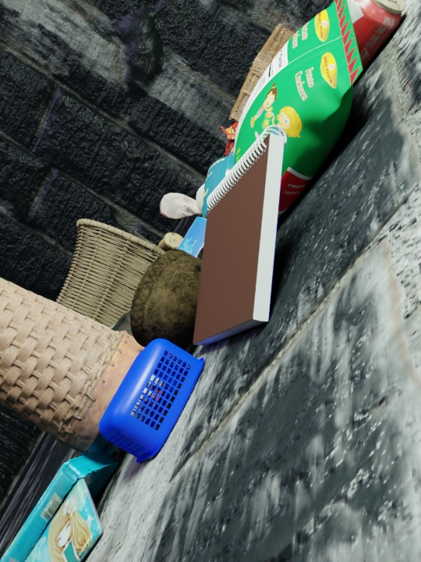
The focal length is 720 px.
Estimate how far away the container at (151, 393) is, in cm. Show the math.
Edges: (180, 347), (122, 450)
Actual span: about 12.1 cm
Span in pixels = sqrt((180 - 122)^2 + (450 - 347)^2) = 118 px
Depth = focal length * actual span / span in pixels = 720 * 12.1 / 118 = 73.8 cm
